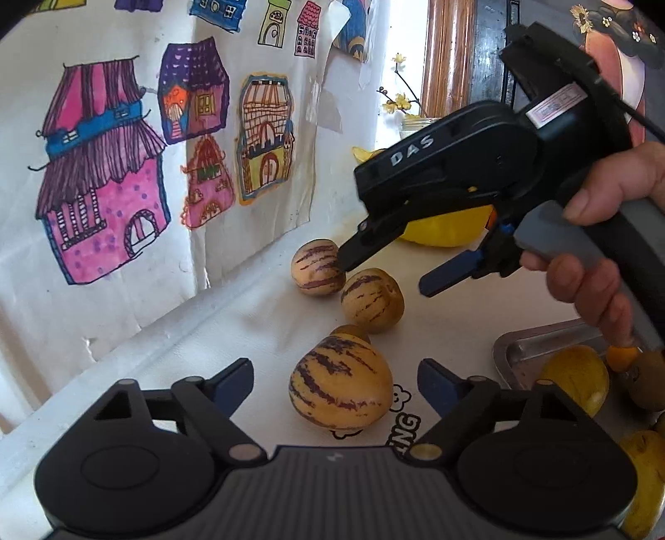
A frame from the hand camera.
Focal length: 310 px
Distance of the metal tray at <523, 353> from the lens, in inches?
That's 8.3 inches.

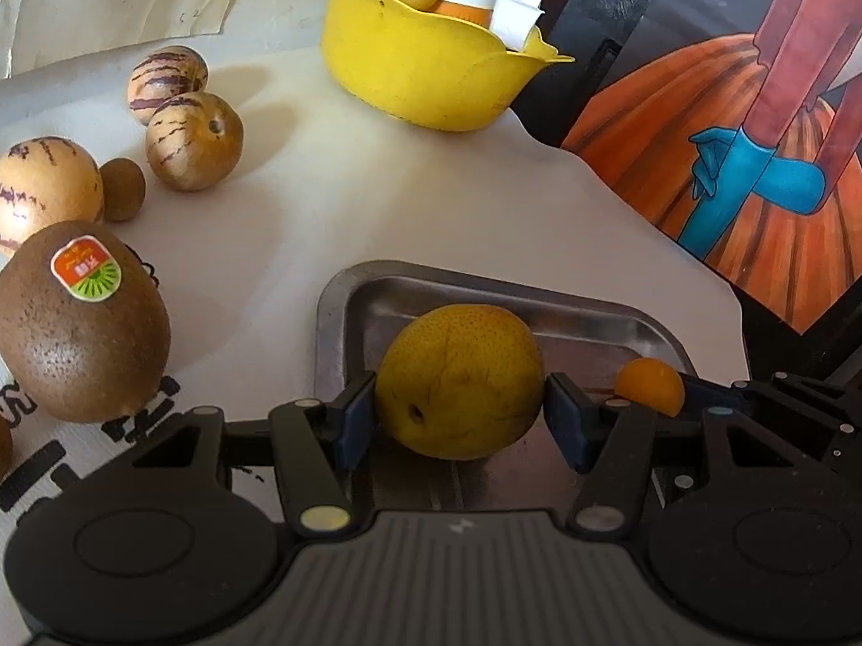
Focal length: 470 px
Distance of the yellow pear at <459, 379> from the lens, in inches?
That's 4.8 inches.

